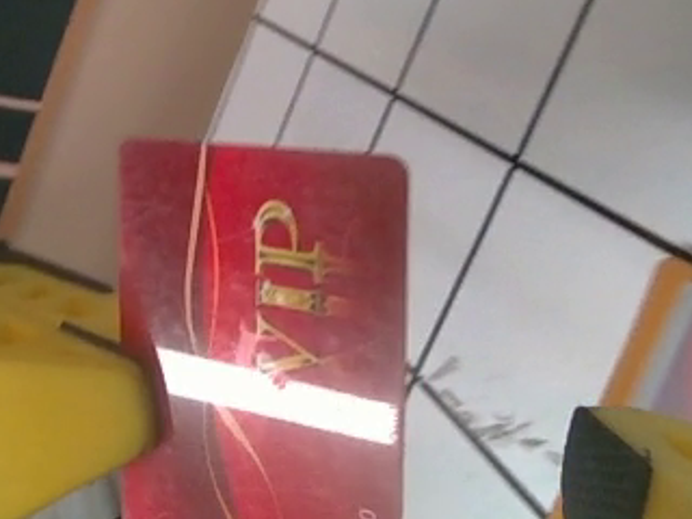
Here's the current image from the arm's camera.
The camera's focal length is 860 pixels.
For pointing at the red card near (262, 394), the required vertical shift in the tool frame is down.
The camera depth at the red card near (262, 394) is 133 millimeters.
